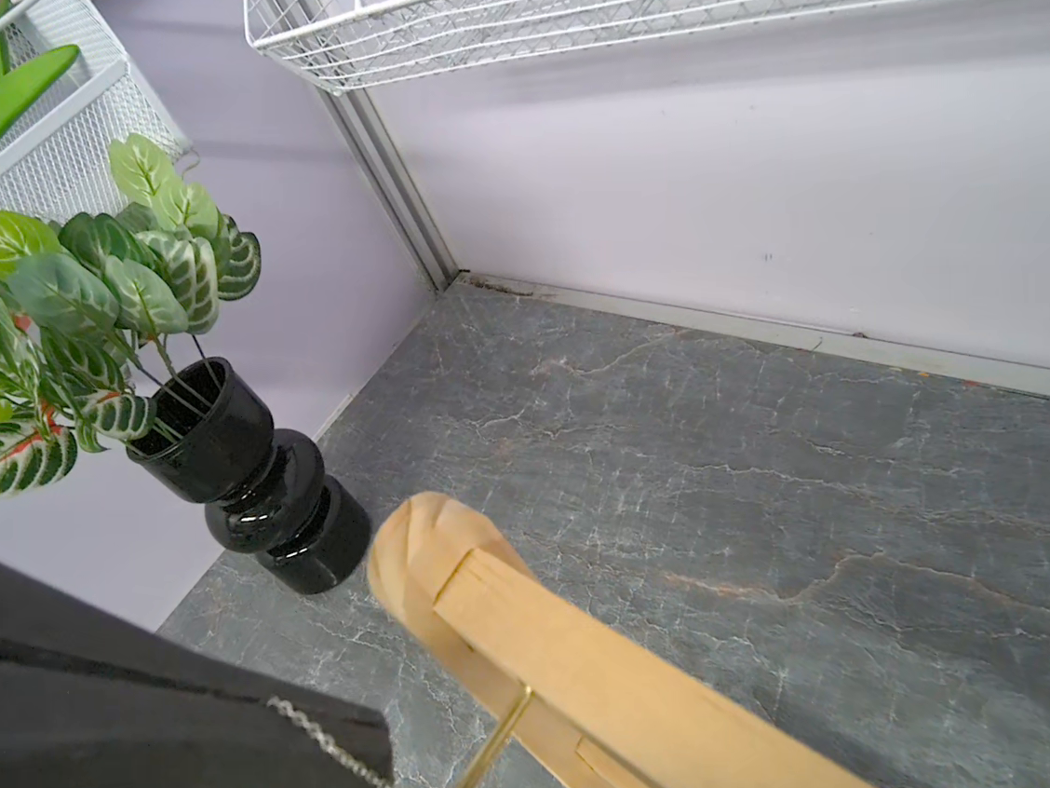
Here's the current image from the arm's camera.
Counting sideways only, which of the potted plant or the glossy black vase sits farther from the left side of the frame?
The glossy black vase.

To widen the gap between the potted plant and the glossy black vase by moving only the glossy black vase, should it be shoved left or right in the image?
Right.

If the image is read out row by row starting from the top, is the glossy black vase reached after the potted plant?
Yes.

